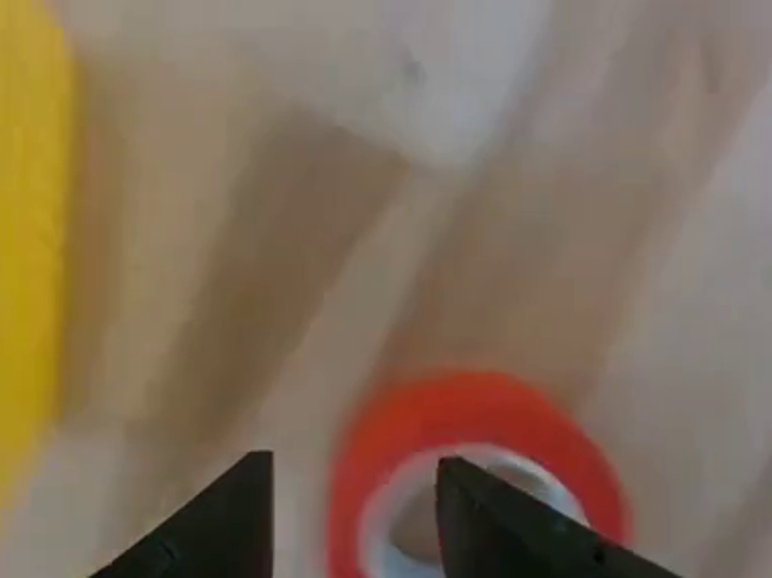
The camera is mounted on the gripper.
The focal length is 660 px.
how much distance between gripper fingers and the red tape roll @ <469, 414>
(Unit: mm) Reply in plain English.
39 mm from the fingertips.

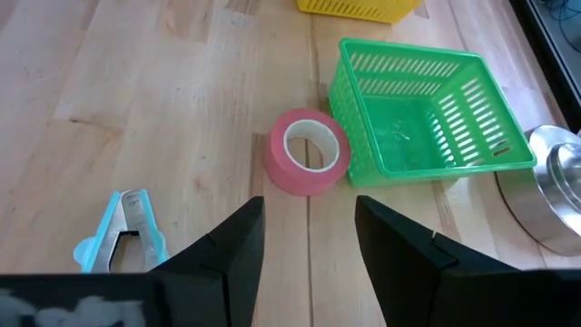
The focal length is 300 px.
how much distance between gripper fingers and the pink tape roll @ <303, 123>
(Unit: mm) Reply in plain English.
122 mm from the fingertips.

